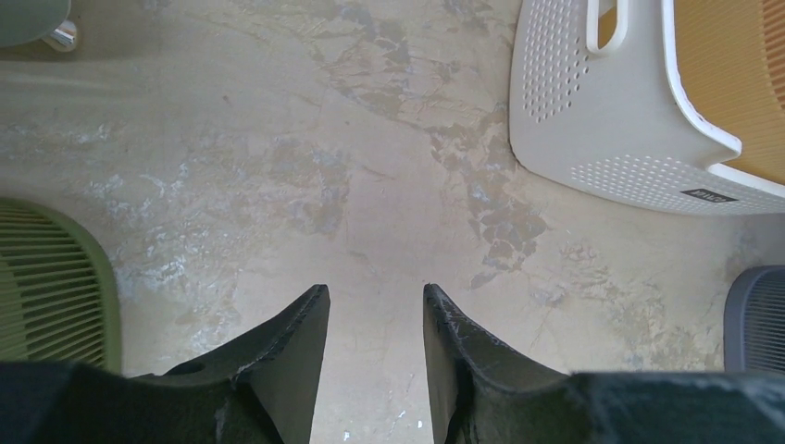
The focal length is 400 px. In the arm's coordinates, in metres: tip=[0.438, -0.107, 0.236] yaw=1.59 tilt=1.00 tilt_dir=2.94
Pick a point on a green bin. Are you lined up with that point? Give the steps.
Green bin: at (46, 287)
Where the gripper would land if lowered vertically: (305, 281)
Error right in the picture ≈ -0.158 m
Error up in the picture ≈ -0.003 m
Picture right, in the arm's axes = (cos(yaw), sin(yaw)) = (cos(1.59), sin(1.59)) = (-0.019, 1.000)
Picture up, in the arm's axes = (-sin(yaw), cos(yaw)) = (-1.000, -0.019)
Move = error right × picture right + error up × picture up = -0.158 × (-0.019, 1.000) + (-0.003) × (-1.000, -0.019) = (0.006, -0.158) m
Goal = tip + move = (0.438, -0.107) + (0.006, -0.158) = (0.444, -0.265) m
Length of the move = √(0.006² + (-0.158)²) = 0.158 m
Lined up (within 0.02 m)? 0.158 ≥ 0.02, so no
